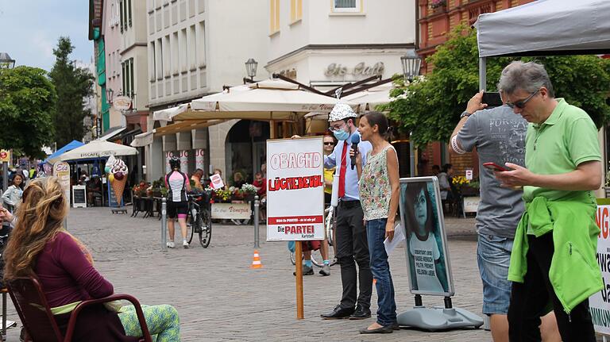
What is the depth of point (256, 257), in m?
16.59
